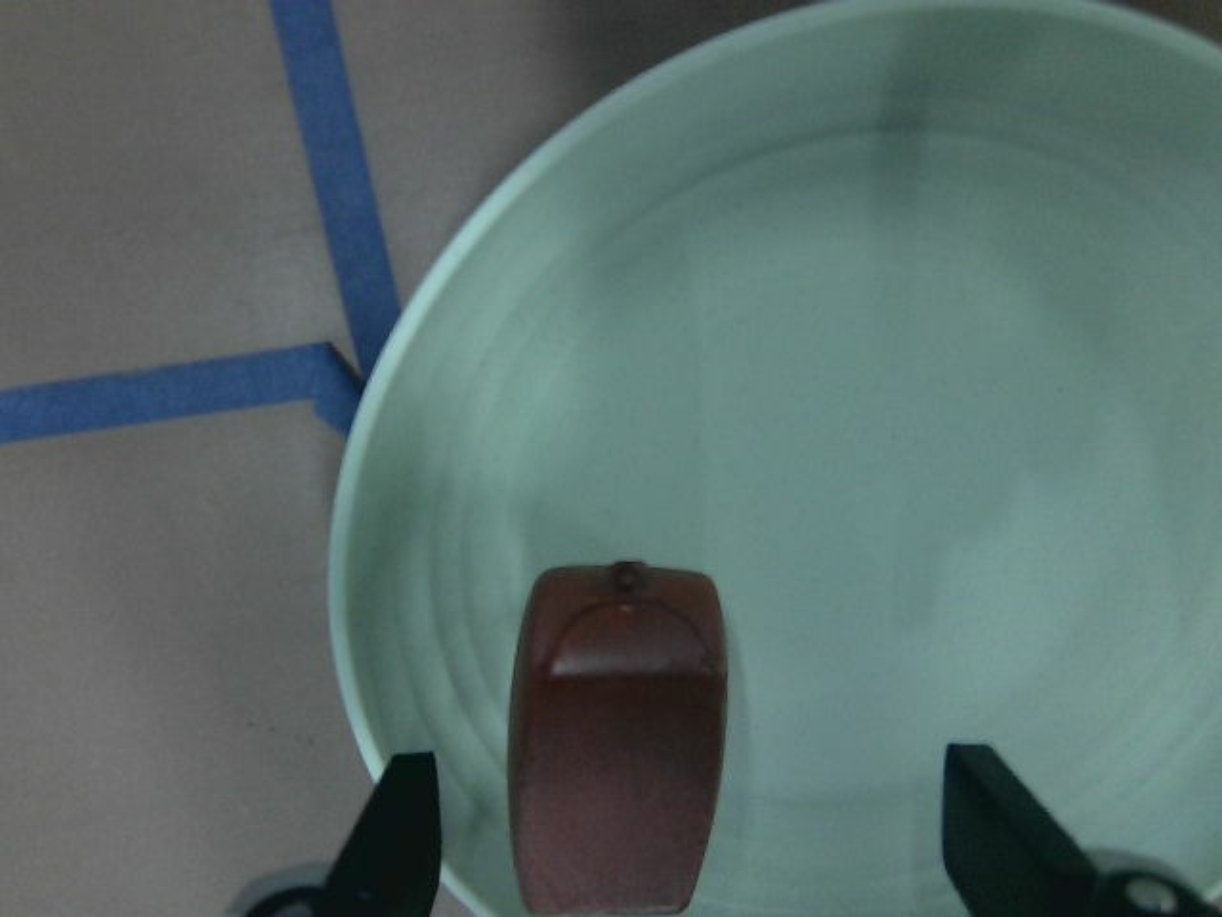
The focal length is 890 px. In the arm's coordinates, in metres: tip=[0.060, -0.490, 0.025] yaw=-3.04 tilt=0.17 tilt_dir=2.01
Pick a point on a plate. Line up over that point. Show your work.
Plate: pixel (837, 325)
Going straight down, the gripper lands at: (684, 779)
Error right in the picture: about 0.031 m
Error up in the picture: about 0.078 m
Picture right, in the arm's axes = (cos(yaw), sin(yaw)) = (cos(-3.04), sin(-3.04)) = (-0.995, -0.101)
Picture up, in the arm's axes = (-sin(yaw), cos(yaw)) = (0.101, -0.995)
Move = error right * picture right + error up * picture up = 0.031 * (-0.995, -0.101) + 0.078 * (0.101, -0.995) = (-0.023, -0.081) m
Target = tip + move = (0.060, -0.490) + (-0.023, -0.081) = (0.037, -0.571) m
Distance to move = sqrt((-0.023)^2 + (-0.081)^2) = 0.084 m
Lined up before the move (within 0.02 m)? 0.084 >= 0.02, so no
